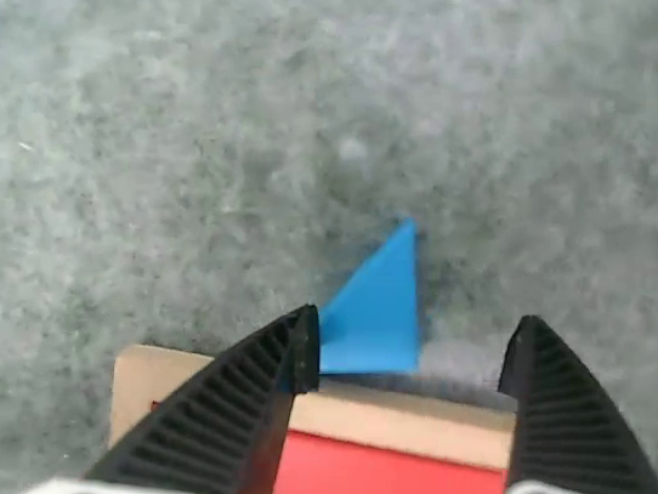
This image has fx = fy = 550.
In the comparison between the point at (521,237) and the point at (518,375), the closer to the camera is the point at (518,375).
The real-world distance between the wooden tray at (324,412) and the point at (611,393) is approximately 68 millimetres.
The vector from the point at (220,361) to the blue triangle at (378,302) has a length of 38 millimetres.
